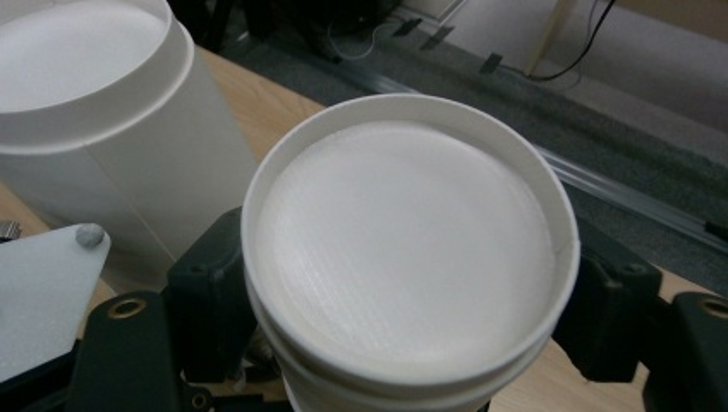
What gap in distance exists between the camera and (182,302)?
66 millimetres

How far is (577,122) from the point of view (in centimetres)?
129.4

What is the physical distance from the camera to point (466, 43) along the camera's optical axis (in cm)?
150.7

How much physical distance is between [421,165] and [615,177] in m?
1.353

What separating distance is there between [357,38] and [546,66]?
0.748 meters

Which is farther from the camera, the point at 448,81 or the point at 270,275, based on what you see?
the point at 448,81

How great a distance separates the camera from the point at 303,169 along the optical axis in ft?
0.273

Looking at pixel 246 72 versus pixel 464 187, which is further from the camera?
pixel 246 72

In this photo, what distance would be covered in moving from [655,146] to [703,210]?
0.817ft

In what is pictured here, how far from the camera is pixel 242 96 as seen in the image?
433 millimetres

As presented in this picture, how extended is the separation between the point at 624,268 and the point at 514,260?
0.019m

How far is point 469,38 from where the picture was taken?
5.002ft

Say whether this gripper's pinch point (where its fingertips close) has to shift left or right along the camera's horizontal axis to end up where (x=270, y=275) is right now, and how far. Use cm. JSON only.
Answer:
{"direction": "left", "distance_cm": 2.6}

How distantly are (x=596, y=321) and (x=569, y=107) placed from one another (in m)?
1.488

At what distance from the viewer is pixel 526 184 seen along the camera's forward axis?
8.2 centimetres

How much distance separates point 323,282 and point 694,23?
144.9cm

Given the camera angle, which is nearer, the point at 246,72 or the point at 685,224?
the point at 246,72

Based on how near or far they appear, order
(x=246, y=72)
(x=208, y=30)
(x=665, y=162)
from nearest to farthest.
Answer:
1. (x=246, y=72)
2. (x=665, y=162)
3. (x=208, y=30)

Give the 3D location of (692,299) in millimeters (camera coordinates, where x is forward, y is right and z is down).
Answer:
(64, 57, 16)

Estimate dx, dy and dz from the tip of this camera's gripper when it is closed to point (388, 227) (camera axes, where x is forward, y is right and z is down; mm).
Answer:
(-36, -4, -2)

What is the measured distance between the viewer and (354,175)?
0.083 meters

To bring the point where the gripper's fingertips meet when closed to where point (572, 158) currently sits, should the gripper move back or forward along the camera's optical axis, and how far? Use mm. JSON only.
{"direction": "forward", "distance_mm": 1099}

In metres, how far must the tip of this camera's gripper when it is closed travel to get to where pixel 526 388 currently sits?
0.241

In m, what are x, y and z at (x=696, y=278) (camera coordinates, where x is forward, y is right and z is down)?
(1.024, 0.920, 0.203)

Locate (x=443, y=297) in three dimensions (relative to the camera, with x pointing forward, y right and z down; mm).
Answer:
(69, 15, 17)

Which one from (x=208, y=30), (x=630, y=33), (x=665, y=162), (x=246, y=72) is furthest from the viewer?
(x=630, y=33)

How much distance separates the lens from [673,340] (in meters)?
0.062
